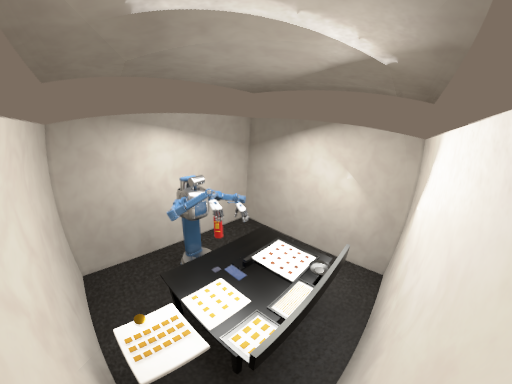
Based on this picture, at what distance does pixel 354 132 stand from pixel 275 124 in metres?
1.631

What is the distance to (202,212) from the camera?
2468 millimetres

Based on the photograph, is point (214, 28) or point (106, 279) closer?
point (214, 28)

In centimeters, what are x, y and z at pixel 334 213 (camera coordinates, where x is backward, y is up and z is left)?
(-333.7, -39.4, -143.9)

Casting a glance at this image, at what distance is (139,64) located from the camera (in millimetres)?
1710

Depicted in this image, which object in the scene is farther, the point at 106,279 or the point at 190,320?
the point at 106,279

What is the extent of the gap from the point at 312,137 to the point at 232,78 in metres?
1.748

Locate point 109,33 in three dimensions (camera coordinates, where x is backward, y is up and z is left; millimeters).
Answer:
(-832, 1246, 1152)

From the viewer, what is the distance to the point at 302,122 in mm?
3389

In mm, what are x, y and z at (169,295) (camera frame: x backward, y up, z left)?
(-2298, -1476, 1234)

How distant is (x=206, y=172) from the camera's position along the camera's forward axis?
372.3 centimetres

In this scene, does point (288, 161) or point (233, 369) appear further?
point (288, 161)

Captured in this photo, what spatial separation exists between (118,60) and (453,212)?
10.318ft

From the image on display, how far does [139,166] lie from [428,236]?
3618mm

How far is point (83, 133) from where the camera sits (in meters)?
1.839

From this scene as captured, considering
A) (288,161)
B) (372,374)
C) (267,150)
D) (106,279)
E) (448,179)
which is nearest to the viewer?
(372,374)

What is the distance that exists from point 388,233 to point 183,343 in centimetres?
324.4

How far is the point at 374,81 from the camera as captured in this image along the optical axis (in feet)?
6.224

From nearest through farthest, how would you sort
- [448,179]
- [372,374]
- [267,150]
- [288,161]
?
[372,374], [448,179], [288,161], [267,150]

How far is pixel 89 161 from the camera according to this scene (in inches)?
79.42

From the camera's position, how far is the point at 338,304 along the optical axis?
7.565 feet

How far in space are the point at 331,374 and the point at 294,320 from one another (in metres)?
1.162

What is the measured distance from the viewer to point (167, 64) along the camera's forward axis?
1895mm
